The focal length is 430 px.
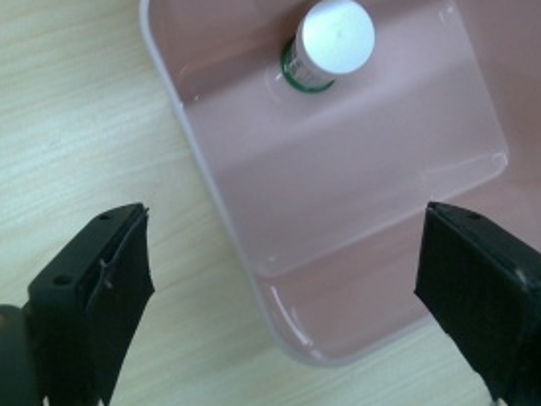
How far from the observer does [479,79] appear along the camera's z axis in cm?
30.5

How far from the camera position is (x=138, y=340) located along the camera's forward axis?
266 millimetres

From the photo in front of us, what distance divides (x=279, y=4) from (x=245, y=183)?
114mm

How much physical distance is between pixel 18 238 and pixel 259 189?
15.2 centimetres

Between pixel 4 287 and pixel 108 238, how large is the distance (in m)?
0.22

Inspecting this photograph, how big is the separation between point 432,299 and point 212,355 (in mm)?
207

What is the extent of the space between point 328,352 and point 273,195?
132 millimetres

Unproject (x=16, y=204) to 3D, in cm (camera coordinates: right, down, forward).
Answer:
(-15.4, 0.1, 24.8)

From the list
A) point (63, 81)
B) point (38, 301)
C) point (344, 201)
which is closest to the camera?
point (38, 301)

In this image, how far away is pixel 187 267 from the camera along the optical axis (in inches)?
10.64

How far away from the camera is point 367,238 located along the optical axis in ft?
0.96

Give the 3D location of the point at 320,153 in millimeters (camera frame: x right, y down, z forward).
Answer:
(32, -32, 284)

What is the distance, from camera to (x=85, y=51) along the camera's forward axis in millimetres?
252

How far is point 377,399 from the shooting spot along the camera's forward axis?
30.2 centimetres

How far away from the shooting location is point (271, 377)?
11.22 inches

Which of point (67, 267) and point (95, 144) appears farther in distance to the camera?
point (95, 144)

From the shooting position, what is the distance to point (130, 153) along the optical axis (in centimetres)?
26.0

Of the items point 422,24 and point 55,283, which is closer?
point 55,283

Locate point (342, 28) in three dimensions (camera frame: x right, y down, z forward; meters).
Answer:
(0.037, -0.092, 0.226)

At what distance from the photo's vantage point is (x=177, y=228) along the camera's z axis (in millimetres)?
268

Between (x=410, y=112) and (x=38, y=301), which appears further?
(x=410, y=112)

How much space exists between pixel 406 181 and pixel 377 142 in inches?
1.34

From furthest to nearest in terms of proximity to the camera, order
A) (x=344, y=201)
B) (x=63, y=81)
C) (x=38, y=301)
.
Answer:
1. (x=344, y=201)
2. (x=63, y=81)
3. (x=38, y=301)
